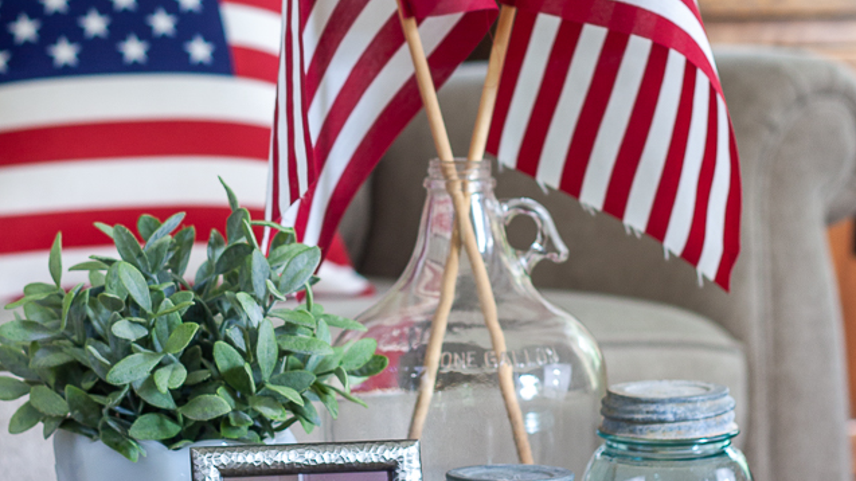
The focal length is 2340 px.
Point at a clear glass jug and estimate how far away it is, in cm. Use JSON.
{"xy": [469, 344], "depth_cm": 135.0}
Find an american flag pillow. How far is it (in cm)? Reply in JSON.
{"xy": [70, 75], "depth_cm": 221.7}
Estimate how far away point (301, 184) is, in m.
1.472
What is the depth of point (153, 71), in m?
2.230
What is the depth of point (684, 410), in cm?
127.5
